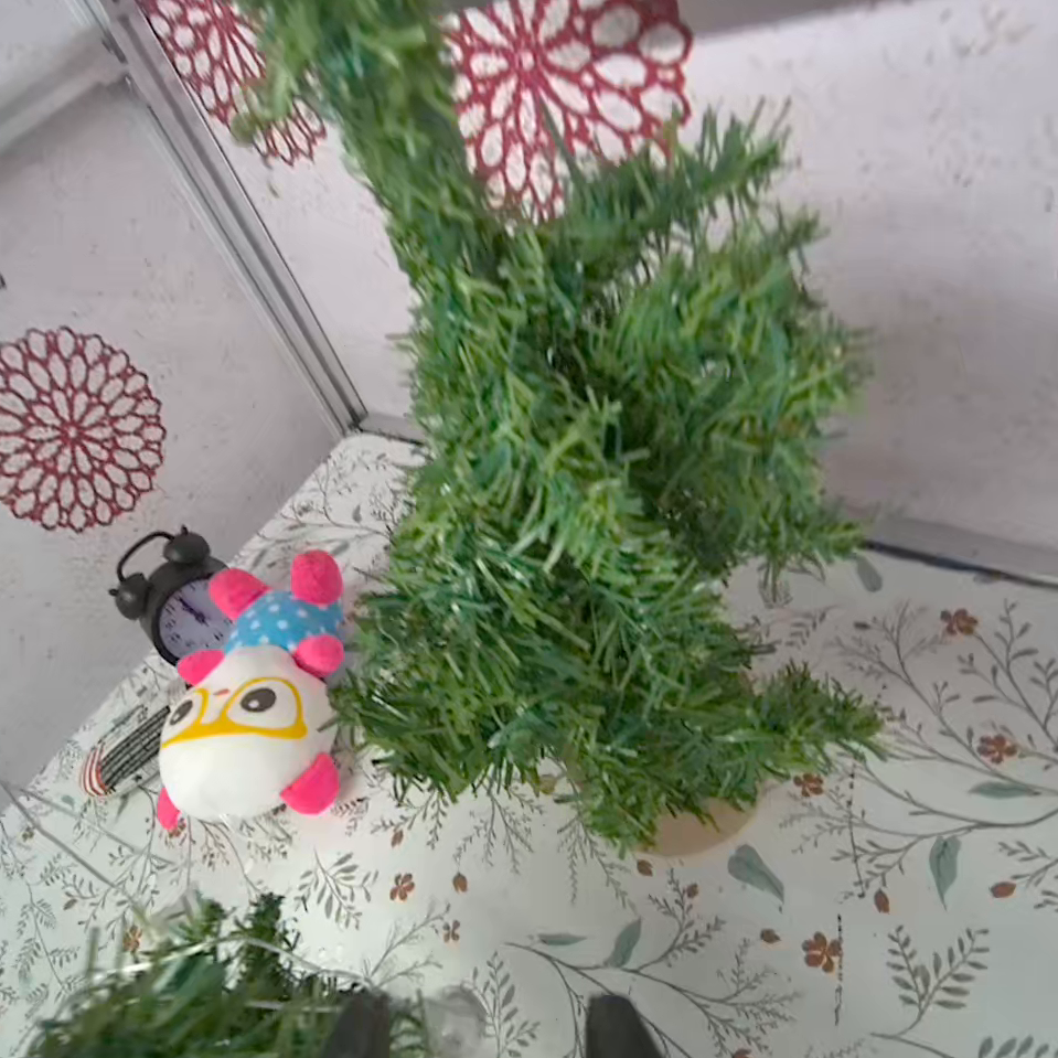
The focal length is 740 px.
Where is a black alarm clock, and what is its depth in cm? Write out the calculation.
Position in the image: (160, 598)
Edge pixels: (143, 627), (213, 559)
Size in the image = sqrt((213 - 143)^2 + (627 - 559)^2) = 98 px
Real size: about 7.7 cm
Distance from the camera = focal length * real size / size in the image = 740 * 7.7 / 98 = 58.1 cm
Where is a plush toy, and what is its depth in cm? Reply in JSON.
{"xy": [248, 727], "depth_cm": 48.7}
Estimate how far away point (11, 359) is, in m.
0.629
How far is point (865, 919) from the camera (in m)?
0.353
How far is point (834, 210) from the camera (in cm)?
39.4
